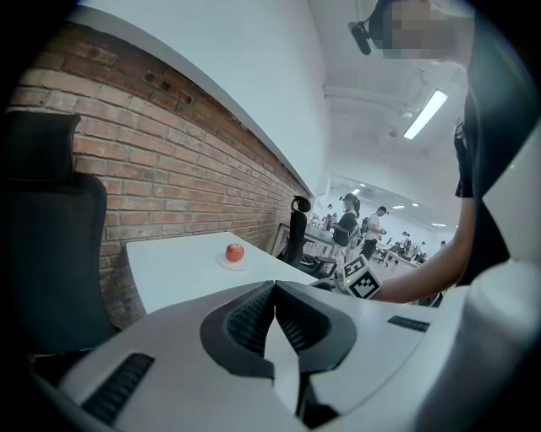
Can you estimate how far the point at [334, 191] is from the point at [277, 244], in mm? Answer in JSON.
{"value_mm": 2852}

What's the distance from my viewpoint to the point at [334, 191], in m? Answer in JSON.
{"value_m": 3.721}

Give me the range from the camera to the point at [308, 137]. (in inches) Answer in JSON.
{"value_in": 52.7}

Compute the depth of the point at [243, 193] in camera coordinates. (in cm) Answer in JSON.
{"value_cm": 91.4}

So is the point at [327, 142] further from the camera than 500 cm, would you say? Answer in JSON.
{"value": false}

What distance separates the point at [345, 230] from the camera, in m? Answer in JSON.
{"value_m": 1.745}

